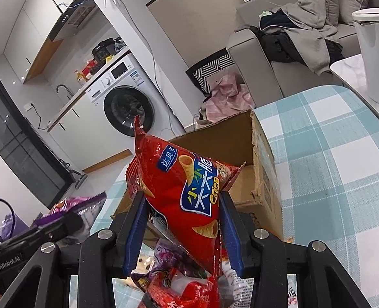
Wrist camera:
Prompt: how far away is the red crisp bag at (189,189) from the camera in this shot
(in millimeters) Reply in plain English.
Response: Estimated at 105 millimeters.

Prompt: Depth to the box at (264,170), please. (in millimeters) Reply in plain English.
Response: I'd estimate 181 millimeters.

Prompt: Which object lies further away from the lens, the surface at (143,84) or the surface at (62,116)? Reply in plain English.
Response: Looks like the surface at (62,116).

